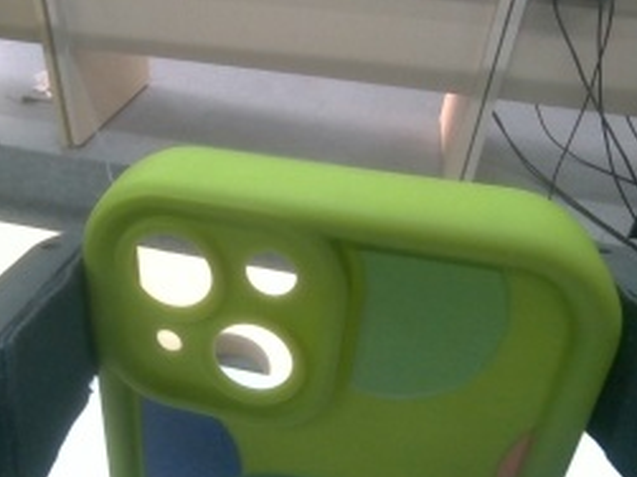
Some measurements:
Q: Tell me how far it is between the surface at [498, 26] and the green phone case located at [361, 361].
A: It comes to 1.40 m.
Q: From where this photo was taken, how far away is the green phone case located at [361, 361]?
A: 0.08 m.
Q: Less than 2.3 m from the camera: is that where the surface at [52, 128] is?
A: Yep.
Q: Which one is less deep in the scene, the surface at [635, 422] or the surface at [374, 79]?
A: I'd say the surface at [635, 422].
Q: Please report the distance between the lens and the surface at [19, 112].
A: 1.82 m.
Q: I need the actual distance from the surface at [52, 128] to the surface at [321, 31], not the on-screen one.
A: About 0.98 m.
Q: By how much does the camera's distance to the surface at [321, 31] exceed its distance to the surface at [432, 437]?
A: 1.31 m, approximately.
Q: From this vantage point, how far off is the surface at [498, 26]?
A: About 1.32 m from the camera.
